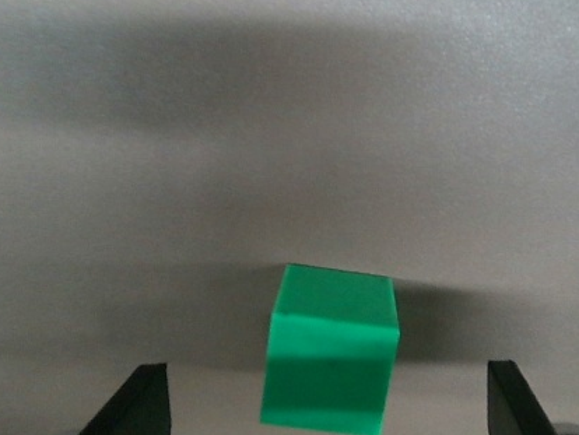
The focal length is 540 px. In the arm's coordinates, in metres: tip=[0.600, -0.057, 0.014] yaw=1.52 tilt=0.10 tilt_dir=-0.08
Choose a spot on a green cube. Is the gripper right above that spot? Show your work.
Green cube: at (334, 322)
Where the gripper would land: (328, 371)
Error right in the picture ≈ 0.003 m
Error up in the picture ≈ 0.022 m
Picture right, in the arm's axes = (cos(yaw), sin(yaw)) = (cos(1.52), sin(1.52)) = (0.051, 0.999)
Picture up, in the arm's axes = (-sin(yaw), cos(yaw)) = (-0.999, 0.051)
Move = error right × picture right + error up × picture up = 0.003 × (0.051, 0.999) + 0.022 × (-0.999, 0.051) = (-0.022, 0.004) m
Target = tip + move = (0.600, -0.057) + (-0.022, 0.004) = (0.578, -0.053) m
Length of the move = √((-0.022)² + 0.004²) = 0.022 m
Lined up (within 0.02 m)? 0.022 ≥ 0.02, so no
